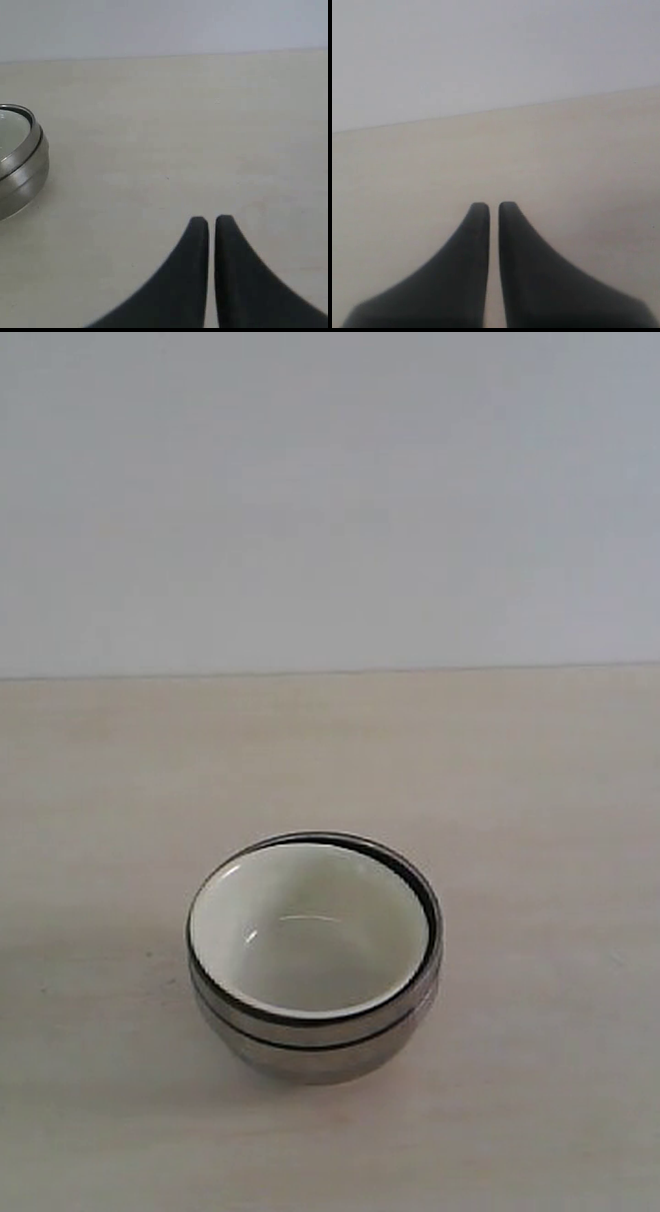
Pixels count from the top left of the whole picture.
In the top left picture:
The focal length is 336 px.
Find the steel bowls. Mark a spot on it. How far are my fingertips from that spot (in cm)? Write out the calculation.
Where the fingertips would meet: at (211, 239), depth ≈ 12.0 cm
Steel bowls: at (22, 175), depth ≈ 33.1 cm
Forward = object depth − fingertip depth = 33.1 − 12.0 = 21.1 cm
Right of the fingertips ≈ -18.4 cm
Down from the fingertips ≈ -0.8 cm
Distance = √(forward² + right² + down²) = √(21.1² + (-18.4)² + (-0.8)²) = 28.0 cm
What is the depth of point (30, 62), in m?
0.71
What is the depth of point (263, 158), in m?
0.40
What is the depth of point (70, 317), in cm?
26.4
